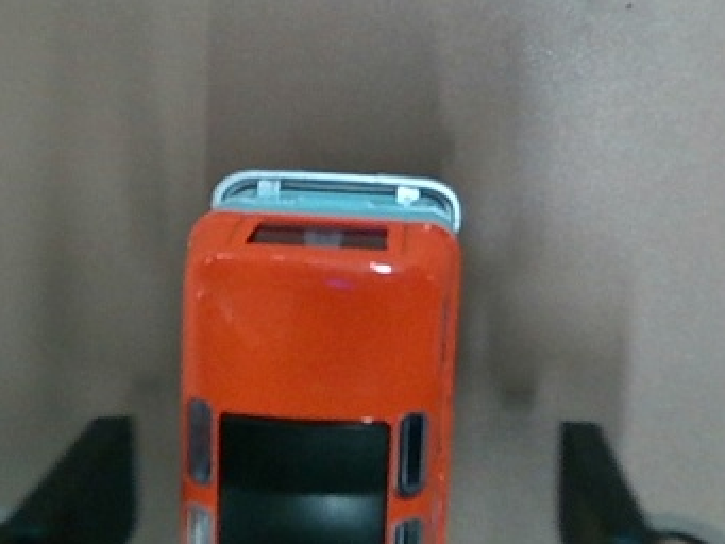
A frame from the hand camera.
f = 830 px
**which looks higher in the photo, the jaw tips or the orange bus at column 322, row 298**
the orange bus at column 322, row 298

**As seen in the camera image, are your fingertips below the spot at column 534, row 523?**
no

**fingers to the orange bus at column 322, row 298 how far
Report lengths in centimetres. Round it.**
5 cm

